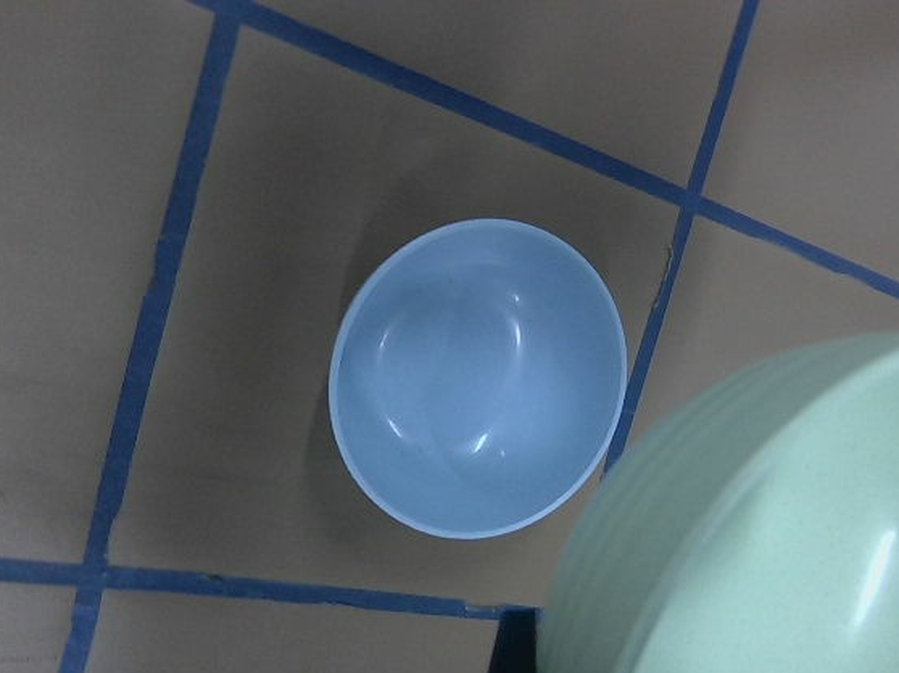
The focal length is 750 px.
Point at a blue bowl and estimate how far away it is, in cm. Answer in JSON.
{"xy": [477, 366], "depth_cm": 36.1}
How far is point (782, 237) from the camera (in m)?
0.432
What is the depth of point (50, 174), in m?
0.284
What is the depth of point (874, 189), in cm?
45.3
